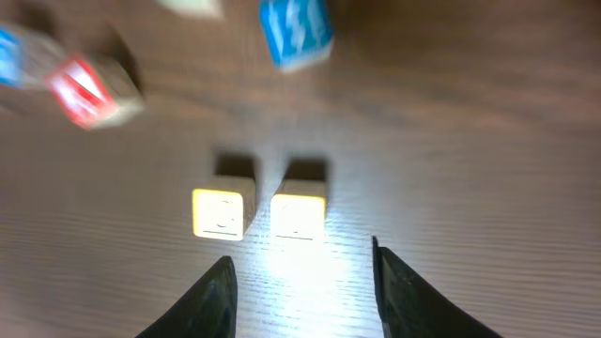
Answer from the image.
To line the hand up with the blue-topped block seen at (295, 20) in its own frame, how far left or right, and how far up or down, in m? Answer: 0.002 to the left, 0.075 up
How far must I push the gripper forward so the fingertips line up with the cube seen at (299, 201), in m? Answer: 0.077
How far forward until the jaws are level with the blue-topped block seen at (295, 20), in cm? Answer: 9.5
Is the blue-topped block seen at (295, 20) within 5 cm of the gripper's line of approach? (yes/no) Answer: No
